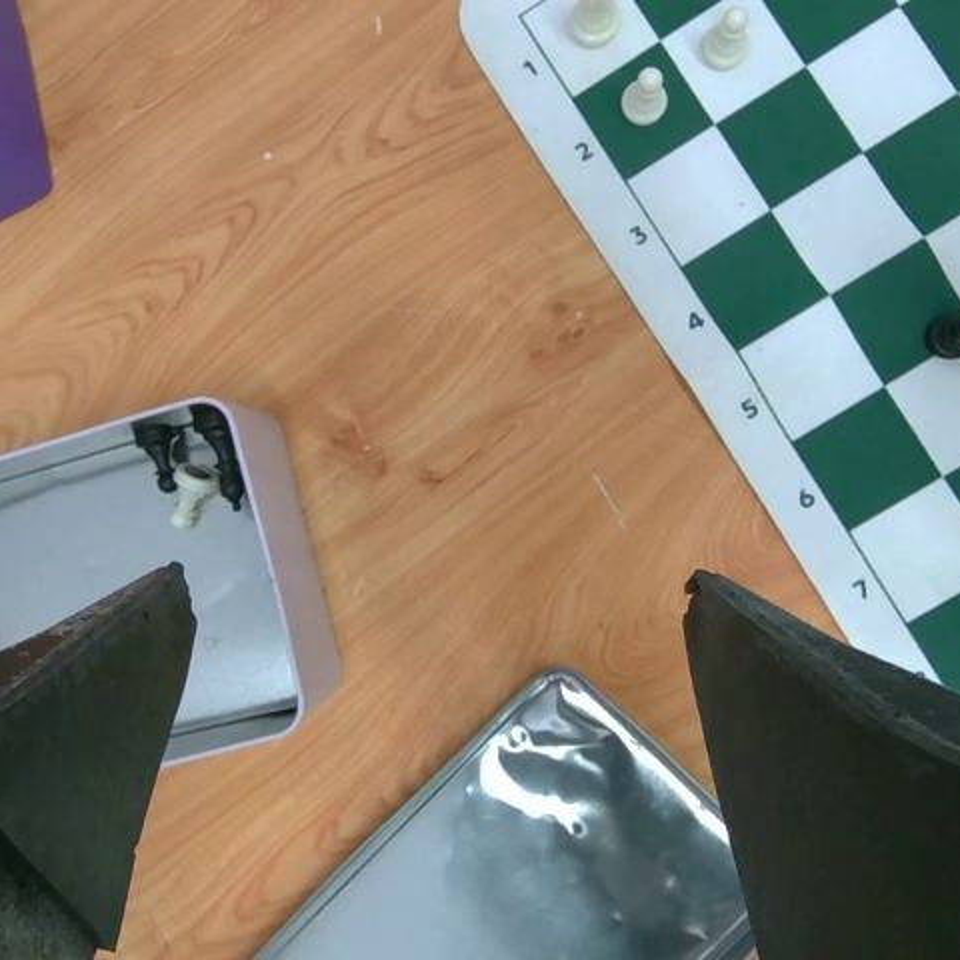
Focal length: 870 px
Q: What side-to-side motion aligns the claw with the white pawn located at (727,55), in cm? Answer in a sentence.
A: The left-right offset of the white pawn located at (727,55) with respect to the end effector is 10.1 cm right.
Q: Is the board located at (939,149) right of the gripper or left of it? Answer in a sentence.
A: Compared with the jaws, the board located at (939,149) is off to the right.
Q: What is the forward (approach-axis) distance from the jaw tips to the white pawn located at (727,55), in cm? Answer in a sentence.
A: Projected onto the approach axis, the distance from the fingertips to the white pawn located at (727,55) comes to 23.3 cm.
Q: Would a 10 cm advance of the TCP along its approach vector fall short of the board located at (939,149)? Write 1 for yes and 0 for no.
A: 1
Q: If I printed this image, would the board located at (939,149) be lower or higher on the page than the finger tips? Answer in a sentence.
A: In the image, the board located at (939,149) appears higher than the finger tips.
